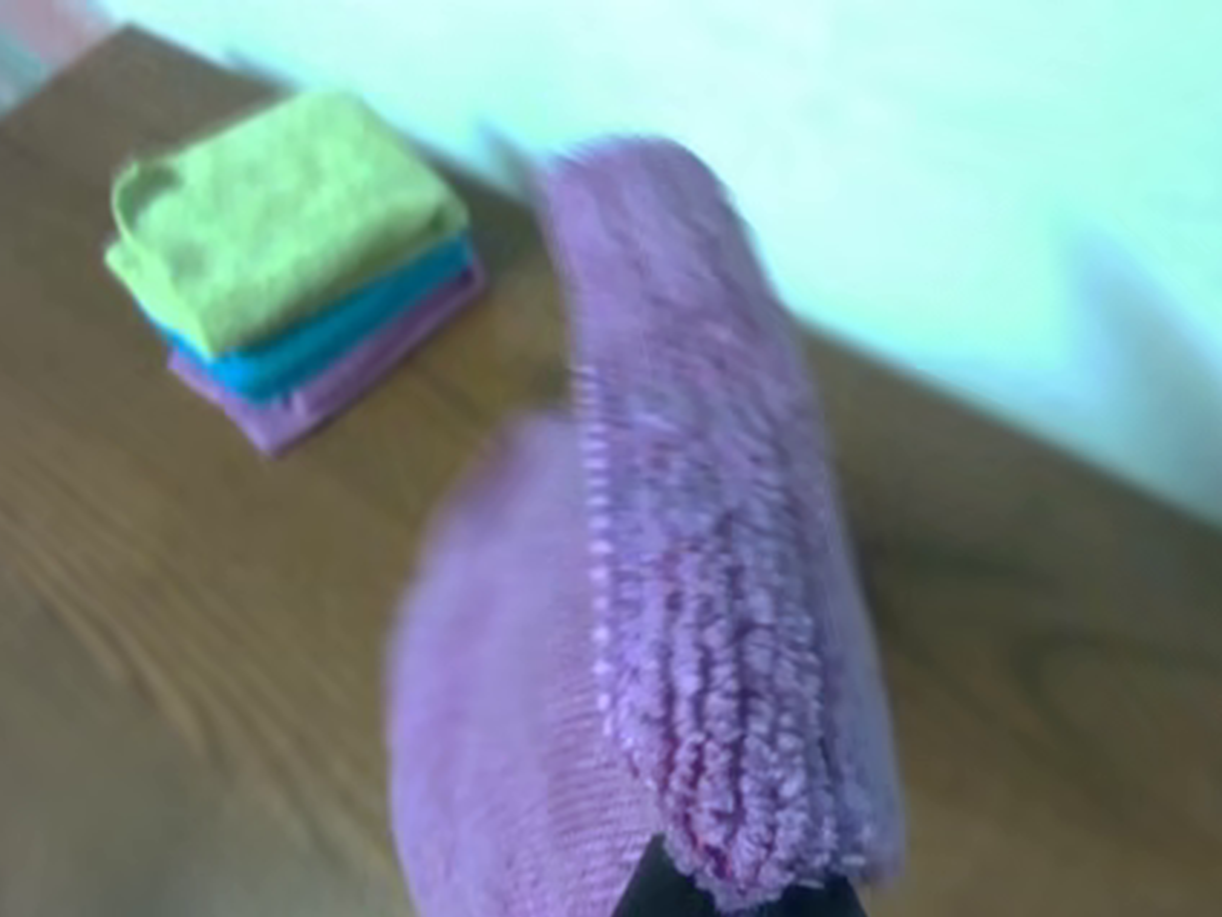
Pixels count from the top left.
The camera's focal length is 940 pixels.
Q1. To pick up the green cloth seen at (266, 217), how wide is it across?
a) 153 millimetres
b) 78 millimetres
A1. a

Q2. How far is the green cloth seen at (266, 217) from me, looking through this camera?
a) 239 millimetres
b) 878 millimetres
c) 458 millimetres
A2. c

